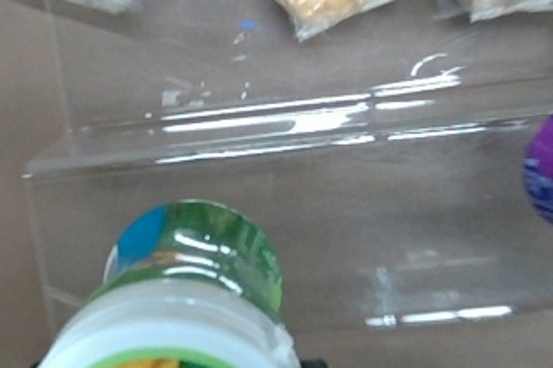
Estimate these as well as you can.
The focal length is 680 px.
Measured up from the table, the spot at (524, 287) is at 0.0 cm.
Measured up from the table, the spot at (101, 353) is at 22.4 cm.
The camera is 33.4 cm above the table.
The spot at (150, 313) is 21.9 cm above the table.
